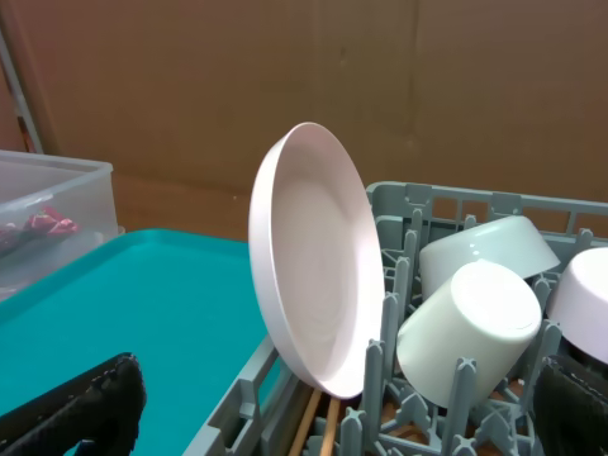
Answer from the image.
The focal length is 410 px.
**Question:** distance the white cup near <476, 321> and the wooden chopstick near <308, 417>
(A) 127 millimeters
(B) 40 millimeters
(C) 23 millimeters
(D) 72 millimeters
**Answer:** (A) 127 millimeters

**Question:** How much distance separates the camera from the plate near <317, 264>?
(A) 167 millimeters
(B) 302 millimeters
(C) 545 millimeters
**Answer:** (B) 302 millimeters

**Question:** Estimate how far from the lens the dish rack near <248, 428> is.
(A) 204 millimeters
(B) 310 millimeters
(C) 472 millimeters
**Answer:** (A) 204 millimeters

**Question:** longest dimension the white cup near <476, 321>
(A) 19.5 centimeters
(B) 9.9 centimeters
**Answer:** (B) 9.9 centimeters

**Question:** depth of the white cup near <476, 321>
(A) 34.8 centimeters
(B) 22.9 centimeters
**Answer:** (B) 22.9 centimeters

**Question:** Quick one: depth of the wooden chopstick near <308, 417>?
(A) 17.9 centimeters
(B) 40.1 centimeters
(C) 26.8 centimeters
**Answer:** (C) 26.8 centimeters

